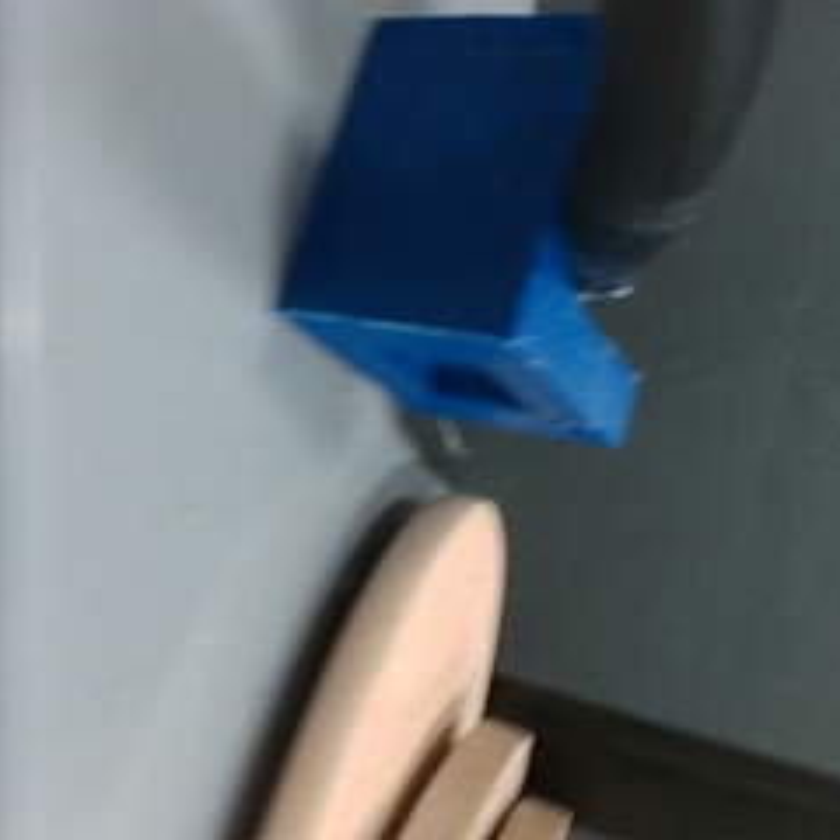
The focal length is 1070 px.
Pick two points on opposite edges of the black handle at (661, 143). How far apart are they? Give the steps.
Real span ≈ 1.5 cm
Opposite edges: (588, 129), (725, 156)
Span in the image = √((725 - 588)² + (156 - 129)²) = 140 px
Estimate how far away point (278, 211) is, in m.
0.148
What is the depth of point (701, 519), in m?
0.419
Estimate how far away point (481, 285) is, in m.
0.139
